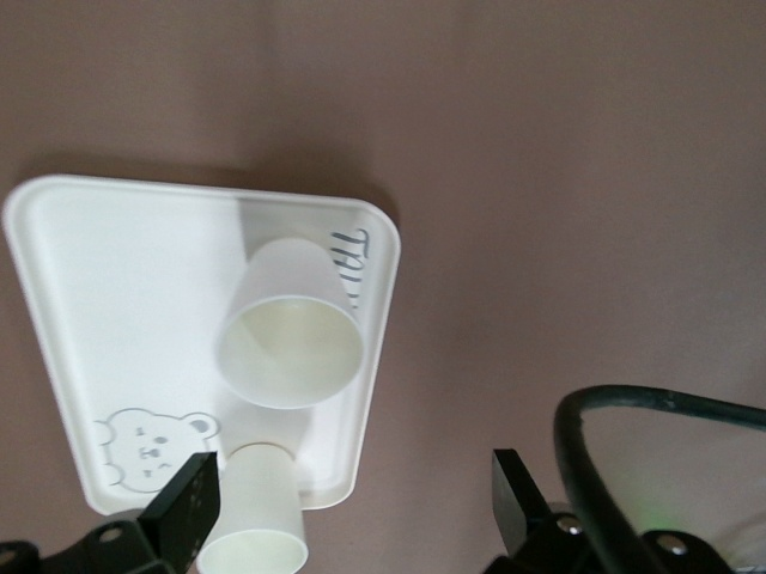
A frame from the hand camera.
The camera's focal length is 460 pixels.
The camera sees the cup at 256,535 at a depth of thirty-four centimetres.
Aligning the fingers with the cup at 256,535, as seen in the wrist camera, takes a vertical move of fourteen centimetres down.
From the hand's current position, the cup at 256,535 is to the left.
